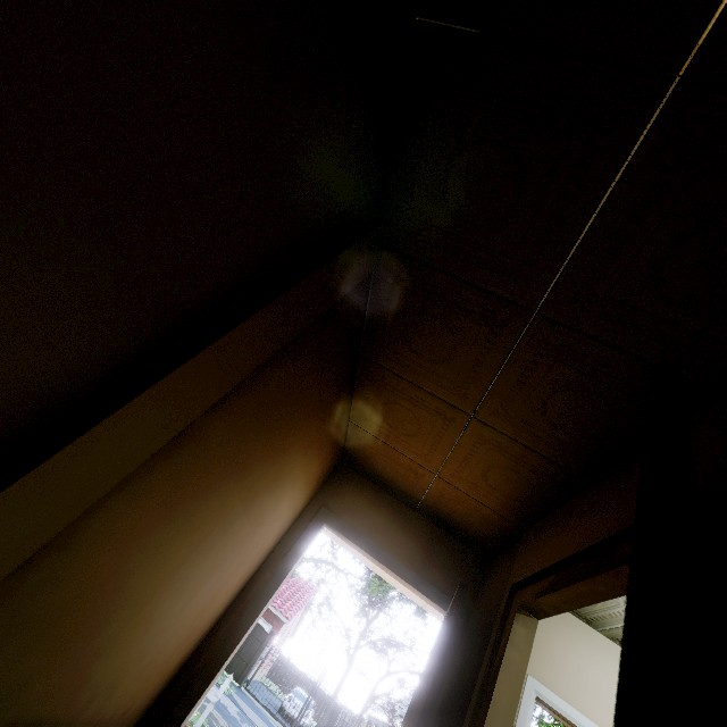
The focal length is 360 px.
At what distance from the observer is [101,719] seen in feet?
7.04

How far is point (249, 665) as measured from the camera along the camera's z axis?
1878 centimetres

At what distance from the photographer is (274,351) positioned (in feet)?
5.62

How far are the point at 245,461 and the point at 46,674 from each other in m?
1.13

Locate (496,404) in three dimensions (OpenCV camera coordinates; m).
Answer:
(0.91, 0.28, 2.47)

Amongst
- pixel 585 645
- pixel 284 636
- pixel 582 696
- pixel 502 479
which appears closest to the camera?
pixel 502 479

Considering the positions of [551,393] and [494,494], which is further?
[494,494]

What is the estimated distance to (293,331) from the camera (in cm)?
178

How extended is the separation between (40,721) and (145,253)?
2177 mm

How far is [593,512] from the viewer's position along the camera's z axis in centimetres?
217

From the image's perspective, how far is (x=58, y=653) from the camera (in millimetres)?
1502

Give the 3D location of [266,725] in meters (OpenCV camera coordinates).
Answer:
(-4.17, 15.54, 15.61)

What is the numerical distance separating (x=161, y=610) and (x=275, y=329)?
185 cm

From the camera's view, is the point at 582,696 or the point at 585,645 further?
the point at 585,645

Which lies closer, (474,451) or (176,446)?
(176,446)

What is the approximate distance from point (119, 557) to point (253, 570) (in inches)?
84.6

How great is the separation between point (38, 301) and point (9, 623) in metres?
1.15

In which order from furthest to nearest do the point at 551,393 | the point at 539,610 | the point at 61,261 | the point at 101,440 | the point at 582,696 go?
the point at 582,696, the point at 539,610, the point at 551,393, the point at 101,440, the point at 61,261

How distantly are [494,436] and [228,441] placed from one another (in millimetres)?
1846

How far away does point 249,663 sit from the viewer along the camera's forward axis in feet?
61.7

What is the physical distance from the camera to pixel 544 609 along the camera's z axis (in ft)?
7.78

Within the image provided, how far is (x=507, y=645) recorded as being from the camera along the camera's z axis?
94.3 inches

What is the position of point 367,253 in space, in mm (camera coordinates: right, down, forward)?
(23, -625, 2072)
